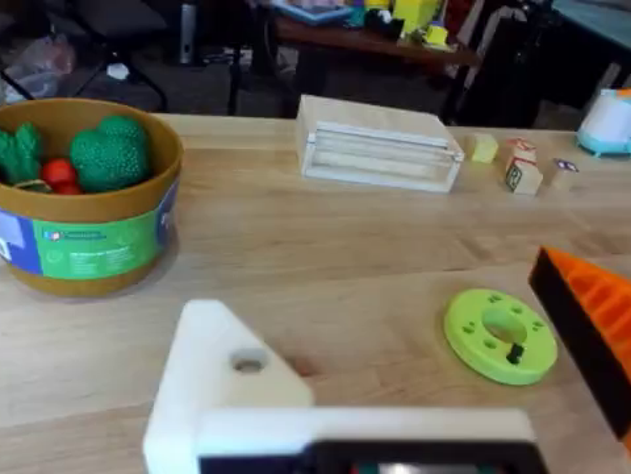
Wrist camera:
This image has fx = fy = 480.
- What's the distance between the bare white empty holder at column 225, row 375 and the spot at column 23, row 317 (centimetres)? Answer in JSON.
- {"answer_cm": 24.6}
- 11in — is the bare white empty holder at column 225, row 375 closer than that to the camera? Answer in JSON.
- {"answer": true}
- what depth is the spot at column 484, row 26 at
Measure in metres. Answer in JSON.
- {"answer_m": 2.533}
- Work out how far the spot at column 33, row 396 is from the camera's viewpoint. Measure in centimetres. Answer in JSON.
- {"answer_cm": 28.5}
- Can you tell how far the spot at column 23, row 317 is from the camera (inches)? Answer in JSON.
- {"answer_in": 12.9}
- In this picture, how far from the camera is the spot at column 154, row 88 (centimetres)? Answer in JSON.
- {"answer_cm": 252.5}
